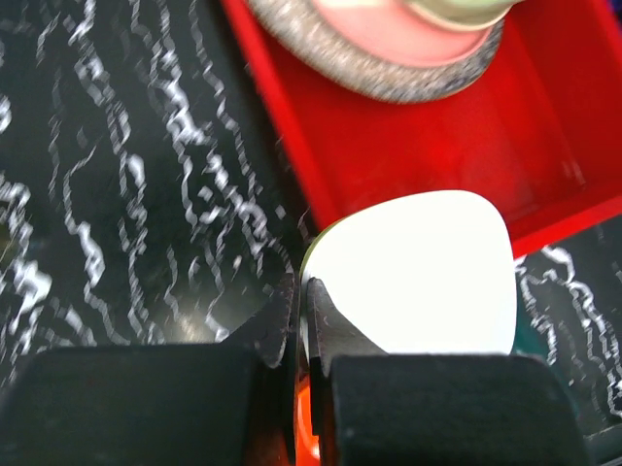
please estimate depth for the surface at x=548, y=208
14.0 inches
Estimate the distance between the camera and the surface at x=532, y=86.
14.9 inches
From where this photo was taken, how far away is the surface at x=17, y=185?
12.8 inches
